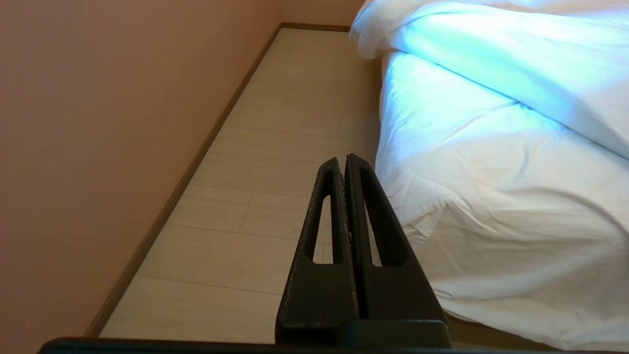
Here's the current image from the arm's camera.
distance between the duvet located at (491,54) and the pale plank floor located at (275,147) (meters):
0.925
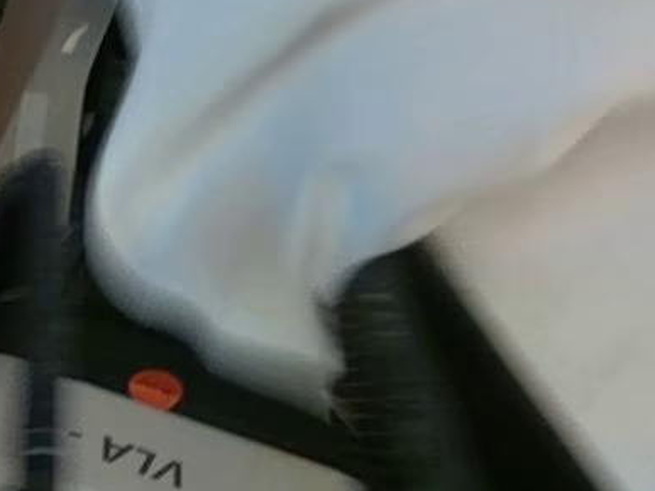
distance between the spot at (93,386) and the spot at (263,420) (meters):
0.065
